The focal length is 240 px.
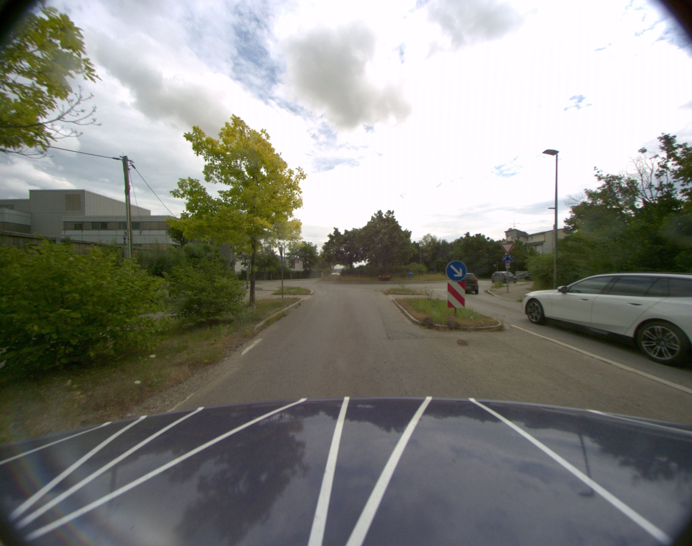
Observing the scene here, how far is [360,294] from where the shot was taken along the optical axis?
16816mm

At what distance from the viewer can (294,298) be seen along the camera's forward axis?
1525 cm

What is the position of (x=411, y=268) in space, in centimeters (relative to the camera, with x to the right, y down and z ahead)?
(876, -94, 3312)

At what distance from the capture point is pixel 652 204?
8962 millimetres

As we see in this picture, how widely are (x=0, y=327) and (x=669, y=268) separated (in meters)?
16.1

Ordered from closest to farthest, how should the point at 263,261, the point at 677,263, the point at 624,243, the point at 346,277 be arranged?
the point at 677,263
the point at 624,243
the point at 346,277
the point at 263,261

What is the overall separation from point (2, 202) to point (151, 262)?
281 ft

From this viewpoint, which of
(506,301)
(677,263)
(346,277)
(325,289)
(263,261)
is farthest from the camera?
(263,261)

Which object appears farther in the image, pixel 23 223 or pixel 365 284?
pixel 23 223

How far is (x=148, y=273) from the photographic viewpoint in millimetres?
13110

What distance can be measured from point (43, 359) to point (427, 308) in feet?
27.5

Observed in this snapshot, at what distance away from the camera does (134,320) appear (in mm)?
4092

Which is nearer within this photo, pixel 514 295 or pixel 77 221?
pixel 514 295

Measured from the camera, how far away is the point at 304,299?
14522 millimetres

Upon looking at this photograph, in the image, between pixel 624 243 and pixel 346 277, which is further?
pixel 346 277

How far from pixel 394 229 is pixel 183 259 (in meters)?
24.5

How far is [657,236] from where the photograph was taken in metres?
7.85

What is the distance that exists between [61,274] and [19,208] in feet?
307

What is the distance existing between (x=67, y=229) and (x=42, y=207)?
11976 mm

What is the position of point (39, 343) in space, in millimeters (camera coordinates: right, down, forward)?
(-4051, 888, 3195)

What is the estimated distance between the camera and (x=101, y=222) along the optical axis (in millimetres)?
47688

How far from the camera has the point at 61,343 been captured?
331cm

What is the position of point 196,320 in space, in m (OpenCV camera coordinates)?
(-3.99, 1.18, 6.44)
